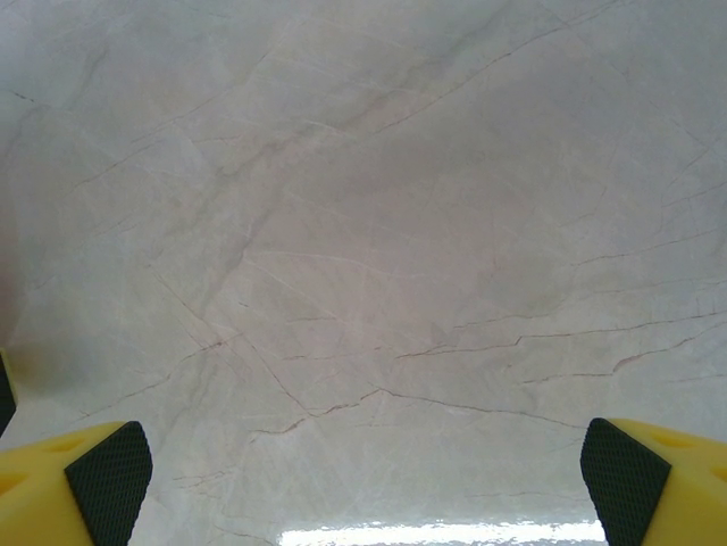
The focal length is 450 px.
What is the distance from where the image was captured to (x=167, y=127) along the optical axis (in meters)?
0.230

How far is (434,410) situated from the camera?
0.184 meters

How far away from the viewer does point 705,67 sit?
0.156 meters

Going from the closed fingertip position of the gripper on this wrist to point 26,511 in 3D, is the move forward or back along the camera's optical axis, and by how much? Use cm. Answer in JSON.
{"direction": "back", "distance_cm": 3.1}

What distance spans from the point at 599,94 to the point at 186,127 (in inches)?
7.40

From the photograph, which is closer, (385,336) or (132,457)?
(132,457)

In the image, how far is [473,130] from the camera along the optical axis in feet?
0.594

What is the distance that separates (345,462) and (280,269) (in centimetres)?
9.2

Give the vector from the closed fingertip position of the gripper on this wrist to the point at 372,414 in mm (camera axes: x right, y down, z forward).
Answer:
(4, 25, 100)

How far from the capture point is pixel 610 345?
0.538 feet

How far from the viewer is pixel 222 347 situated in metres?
0.218

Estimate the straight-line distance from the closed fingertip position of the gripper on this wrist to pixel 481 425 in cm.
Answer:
10.1

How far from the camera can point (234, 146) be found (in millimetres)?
217

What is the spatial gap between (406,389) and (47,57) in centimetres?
27.7

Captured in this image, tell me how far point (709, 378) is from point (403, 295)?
0.368ft

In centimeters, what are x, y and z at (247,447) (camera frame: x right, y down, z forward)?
(-5.3, 8.2, 21.2)

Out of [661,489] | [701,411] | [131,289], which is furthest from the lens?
[131,289]

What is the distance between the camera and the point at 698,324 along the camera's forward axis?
6.11 inches

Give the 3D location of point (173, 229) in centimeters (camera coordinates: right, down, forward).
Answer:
(-9.5, -2.3, 22.8)

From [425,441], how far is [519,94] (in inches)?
5.72

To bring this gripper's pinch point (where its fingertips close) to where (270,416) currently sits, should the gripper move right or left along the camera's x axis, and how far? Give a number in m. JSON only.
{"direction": "left", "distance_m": 0.042}

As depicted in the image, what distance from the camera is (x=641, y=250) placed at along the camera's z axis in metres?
0.161

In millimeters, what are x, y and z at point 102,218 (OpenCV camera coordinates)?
(-140, -31, 243)

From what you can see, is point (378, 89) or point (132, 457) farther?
point (378, 89)

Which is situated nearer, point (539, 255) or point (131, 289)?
point (539, 255)

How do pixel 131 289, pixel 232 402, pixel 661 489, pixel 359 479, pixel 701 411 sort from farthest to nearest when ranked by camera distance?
pixel 131 289 → pixel 232 402 → pixel 359 479 → pixel 701 411 → pixel 661 489

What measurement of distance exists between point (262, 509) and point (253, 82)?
203mm
